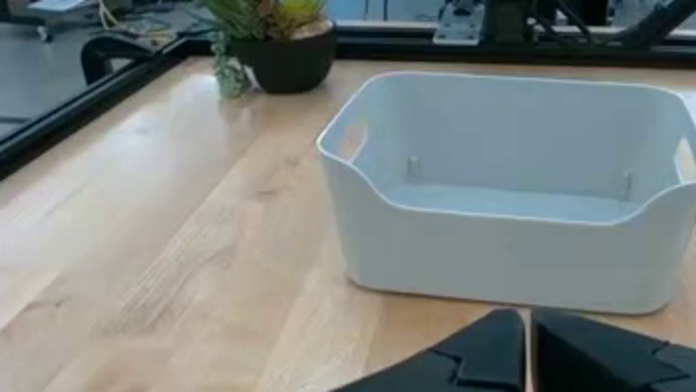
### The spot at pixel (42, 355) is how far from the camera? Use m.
0.335 metres.

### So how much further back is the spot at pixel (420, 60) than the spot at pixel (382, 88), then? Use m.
0.293 metres.

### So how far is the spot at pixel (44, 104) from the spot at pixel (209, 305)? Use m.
2.947 metres.

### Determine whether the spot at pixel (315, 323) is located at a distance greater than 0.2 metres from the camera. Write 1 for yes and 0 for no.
1

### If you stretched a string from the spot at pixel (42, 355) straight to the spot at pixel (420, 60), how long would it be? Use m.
0.492 metres.

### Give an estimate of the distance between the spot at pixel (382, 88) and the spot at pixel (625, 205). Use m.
0.176 metres.

